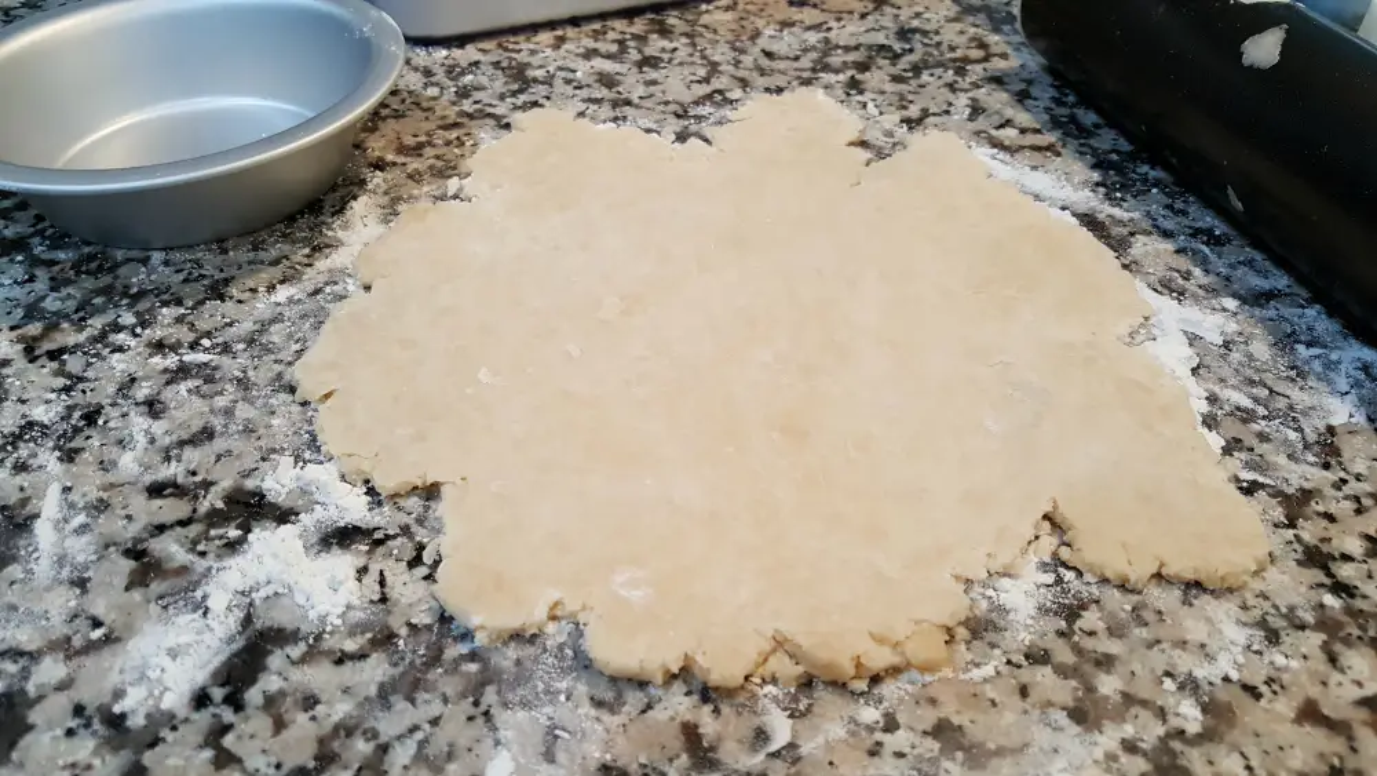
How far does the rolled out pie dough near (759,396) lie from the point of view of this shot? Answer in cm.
31.9

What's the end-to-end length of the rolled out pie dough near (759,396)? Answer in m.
0.235

